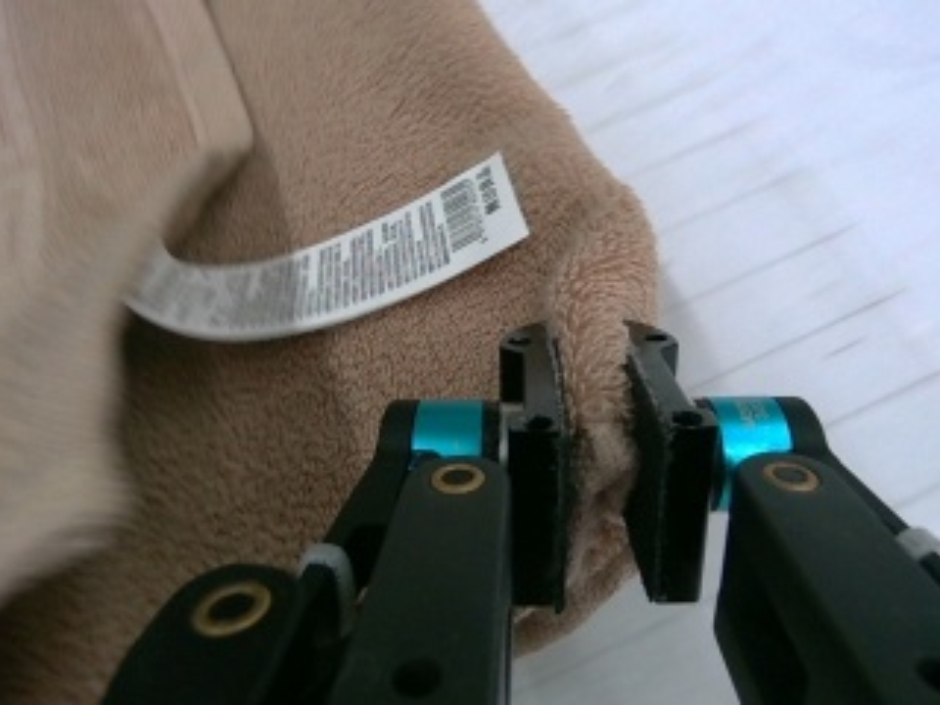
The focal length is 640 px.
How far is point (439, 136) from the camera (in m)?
0.169
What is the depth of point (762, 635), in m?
0.066
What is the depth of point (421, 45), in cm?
17.7
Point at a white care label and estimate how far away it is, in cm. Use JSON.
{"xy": [339, 271], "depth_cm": 15.7}
